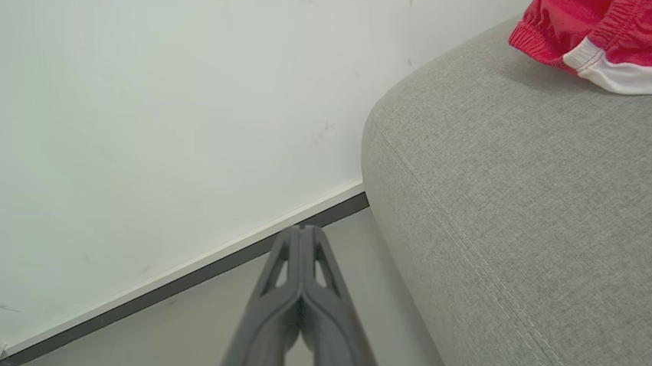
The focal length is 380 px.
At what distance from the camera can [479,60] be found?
1.228 feet

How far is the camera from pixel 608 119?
0.24m

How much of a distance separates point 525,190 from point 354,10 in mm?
484

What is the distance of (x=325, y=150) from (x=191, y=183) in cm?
27.2

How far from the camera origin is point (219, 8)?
0.59 m

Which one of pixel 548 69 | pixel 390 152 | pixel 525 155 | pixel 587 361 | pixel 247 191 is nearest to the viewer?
pixel 587 361

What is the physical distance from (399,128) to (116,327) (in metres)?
0.86

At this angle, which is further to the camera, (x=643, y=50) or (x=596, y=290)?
(x=643, y=50)

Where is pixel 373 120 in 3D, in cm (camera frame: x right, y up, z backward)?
(5.4, 7.3, -44.6)

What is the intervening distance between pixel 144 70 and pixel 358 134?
1.295 ft

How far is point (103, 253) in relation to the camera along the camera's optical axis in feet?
2.54

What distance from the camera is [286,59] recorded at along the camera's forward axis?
64.5cm

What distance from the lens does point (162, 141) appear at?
2.213ft

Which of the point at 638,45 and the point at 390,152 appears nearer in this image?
the point at 638,45

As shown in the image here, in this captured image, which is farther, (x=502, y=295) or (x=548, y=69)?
(x=548, y=69)

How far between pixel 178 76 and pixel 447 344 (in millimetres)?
576

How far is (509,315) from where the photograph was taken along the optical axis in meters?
0.21

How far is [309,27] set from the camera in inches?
24.63

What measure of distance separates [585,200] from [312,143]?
1.814 feet

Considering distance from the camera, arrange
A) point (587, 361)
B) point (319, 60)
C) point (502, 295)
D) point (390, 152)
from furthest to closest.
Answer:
point (319, 60) → point (390, 152) → point (502, 295) → point (587, 361)

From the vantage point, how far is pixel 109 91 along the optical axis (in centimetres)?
61.8

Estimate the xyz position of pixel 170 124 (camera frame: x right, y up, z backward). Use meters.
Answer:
(-0.281, 0.105, -0.663)

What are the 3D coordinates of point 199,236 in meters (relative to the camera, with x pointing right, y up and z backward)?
(-0.278, -0.117, -0.794)
